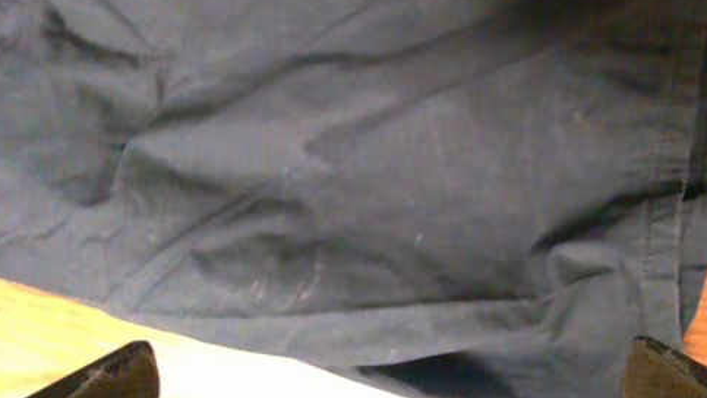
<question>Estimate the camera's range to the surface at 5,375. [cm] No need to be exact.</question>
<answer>32 centimeters.</answer>
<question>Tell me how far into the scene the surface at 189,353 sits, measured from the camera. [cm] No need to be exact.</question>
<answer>27 centimeters.</answer>
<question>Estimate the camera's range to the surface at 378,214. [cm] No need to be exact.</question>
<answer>24 centimeters.</answer>
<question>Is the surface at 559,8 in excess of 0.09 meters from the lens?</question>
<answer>Yep.</answer>
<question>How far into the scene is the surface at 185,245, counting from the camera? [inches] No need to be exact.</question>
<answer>10 inches.</answer>
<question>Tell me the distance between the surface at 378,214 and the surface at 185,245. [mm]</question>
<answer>107 millimeters.</answer>
